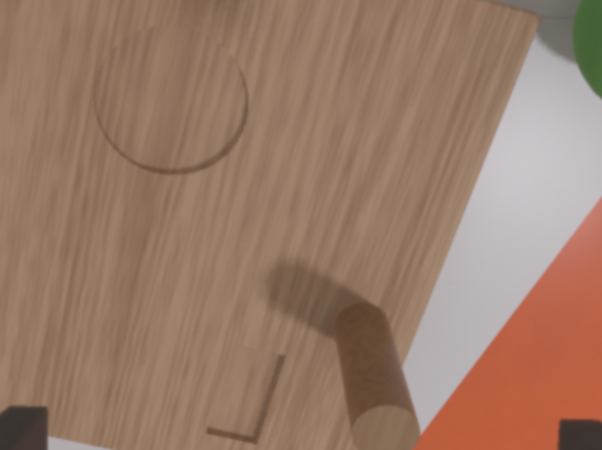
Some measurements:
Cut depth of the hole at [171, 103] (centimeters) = 0.3
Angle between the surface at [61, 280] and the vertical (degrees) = 90
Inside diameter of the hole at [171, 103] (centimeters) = 5.3
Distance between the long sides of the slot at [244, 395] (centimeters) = 2.1
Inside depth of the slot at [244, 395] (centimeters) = 0.4
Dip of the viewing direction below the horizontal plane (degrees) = 64
